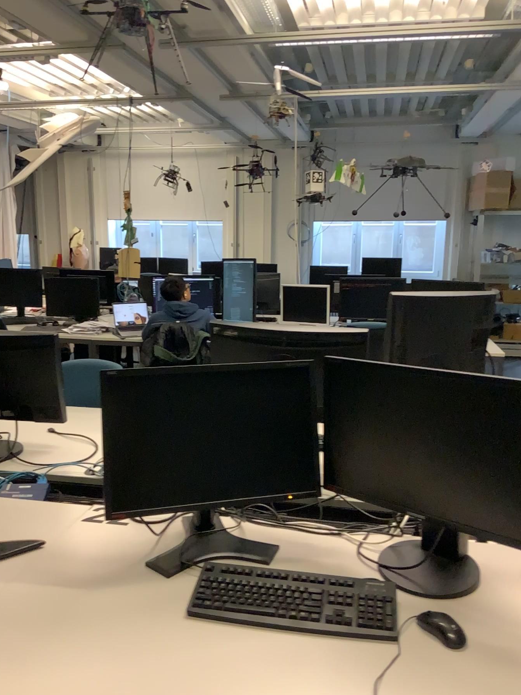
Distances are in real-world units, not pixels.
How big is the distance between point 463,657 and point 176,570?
68 centimetres

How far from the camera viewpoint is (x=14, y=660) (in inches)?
47.1

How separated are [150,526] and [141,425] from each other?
39 centimetres

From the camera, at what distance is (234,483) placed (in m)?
1.57

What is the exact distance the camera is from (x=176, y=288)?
4745 mm

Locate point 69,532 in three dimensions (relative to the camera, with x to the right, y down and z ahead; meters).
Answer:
(-0.53, 0.51, 1.69)

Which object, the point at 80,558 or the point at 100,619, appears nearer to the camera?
the point at 100,619

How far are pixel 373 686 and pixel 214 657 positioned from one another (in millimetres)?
309

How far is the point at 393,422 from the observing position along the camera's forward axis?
1.50 metres

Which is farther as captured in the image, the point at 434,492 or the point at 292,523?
the point at 292,523

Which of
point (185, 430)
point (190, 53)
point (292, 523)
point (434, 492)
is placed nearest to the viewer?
point (434, 492)

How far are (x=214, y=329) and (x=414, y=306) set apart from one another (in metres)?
0.70

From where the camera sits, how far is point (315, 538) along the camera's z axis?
1.68m

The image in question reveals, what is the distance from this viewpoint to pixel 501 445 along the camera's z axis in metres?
1.32

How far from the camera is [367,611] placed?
4.31 ft

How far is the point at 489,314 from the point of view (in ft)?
6.93

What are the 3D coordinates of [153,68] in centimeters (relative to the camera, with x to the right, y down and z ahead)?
(-81, -212, 466)

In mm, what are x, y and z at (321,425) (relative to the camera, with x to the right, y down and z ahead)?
(163, 209, 1657)

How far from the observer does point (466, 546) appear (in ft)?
5.38

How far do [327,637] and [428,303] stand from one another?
114cm

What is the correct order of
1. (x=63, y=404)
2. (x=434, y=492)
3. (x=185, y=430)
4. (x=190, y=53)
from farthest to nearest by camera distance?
(x=190, y=53)
(x=63, y=404)
(x=185, y=430)
(x=434, y=492)

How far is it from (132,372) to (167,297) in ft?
10.8

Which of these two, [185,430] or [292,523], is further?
[292,523]
